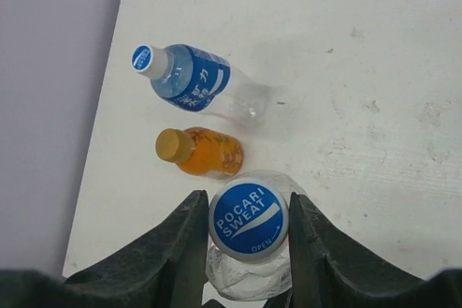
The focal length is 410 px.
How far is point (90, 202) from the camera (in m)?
0.727
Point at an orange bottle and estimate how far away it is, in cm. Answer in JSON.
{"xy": [207, 153], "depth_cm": 50.8}
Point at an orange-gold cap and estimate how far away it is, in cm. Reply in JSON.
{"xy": [170, 145], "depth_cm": 48.2}
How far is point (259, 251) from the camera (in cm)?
13.3
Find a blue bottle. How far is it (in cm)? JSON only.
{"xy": [194, 80], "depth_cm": 42.9}
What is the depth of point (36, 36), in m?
0.668
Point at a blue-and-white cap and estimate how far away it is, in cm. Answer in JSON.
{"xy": [142, 59], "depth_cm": 39.3}
